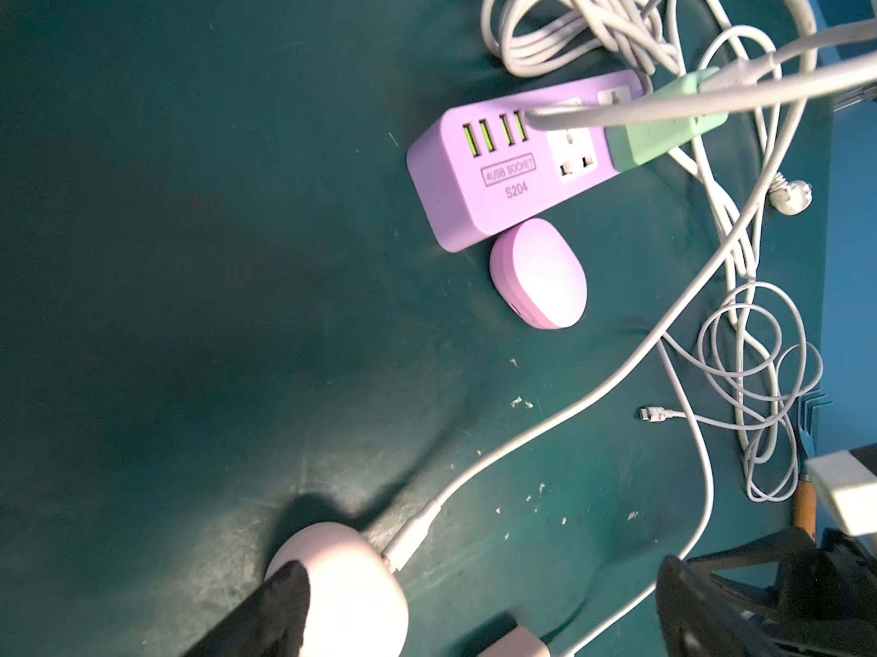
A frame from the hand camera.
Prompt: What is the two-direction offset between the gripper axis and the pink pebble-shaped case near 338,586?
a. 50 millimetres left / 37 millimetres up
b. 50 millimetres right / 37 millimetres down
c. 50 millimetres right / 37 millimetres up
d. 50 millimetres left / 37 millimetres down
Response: d

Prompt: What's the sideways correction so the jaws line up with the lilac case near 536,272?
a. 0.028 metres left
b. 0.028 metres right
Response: b

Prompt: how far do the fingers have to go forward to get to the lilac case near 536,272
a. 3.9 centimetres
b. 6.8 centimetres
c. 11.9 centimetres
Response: c

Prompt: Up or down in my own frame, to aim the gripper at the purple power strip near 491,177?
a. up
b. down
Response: a

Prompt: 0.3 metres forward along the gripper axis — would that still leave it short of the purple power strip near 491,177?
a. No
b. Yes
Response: a

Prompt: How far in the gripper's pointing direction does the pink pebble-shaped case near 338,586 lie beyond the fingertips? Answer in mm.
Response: 19 millimetres

